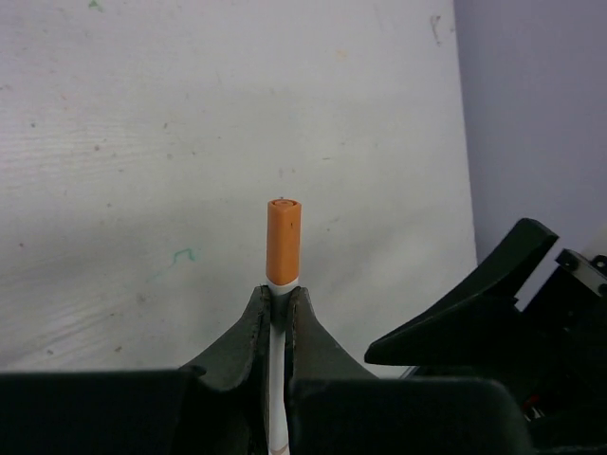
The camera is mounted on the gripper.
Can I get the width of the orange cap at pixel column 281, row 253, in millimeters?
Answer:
11
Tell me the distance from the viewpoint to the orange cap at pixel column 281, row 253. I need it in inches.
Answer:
4.9
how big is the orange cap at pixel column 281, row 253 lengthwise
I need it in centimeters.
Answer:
3.0
